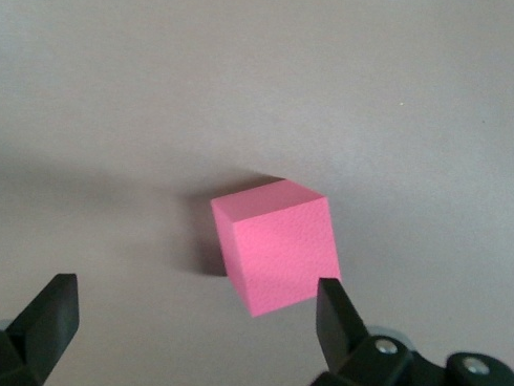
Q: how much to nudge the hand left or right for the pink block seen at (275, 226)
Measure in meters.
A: From here, 0.040 meters to the right.
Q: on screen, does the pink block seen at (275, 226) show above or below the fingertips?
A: The pink block seen at (275, 226) appears above the fingertips in the image.
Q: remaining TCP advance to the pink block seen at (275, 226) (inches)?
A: Still 2.8 inches.
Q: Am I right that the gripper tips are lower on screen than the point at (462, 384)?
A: No.
